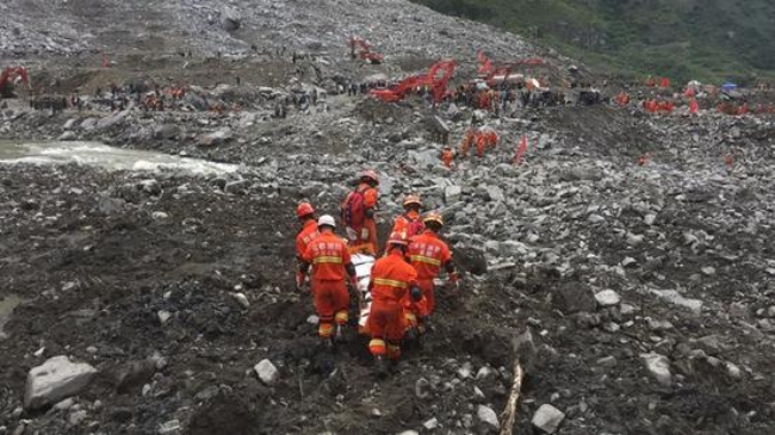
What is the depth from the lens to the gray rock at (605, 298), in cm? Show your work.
Opposite edges: (594, 297), (620, 297)
True size across the view ≈ 34.8 cm
Size in pixels = 620 − 594 = 26 px
Focal length ≈ 650 px
Depth = focal length × true size ÷ size in pixels = 650 × 34.8 ÷ 26 = 870.0 cm
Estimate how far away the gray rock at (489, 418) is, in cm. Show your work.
Opposite edges: (476, 412), (499, 421)
True size across the view ≈ 23.9 cm
Size in pixels = √((499 − 476)² + (421 − 412)²) = 25 px
Depth = focal length × true size ÷ size in pixels = 650 × 23.9 ÷ 25 = 621.4 cm
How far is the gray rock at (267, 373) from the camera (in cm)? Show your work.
Opposite edges: (258, 361), (275, 381)
True size across the view ≈ 27.0 cm
Size in pixels = √((275 − 258)² + (381 − 361)²) = 26 px
Depth = focal length × true size ÷ size in pixels = 650 × 27.0 ÷ 26 = 675.0 cm
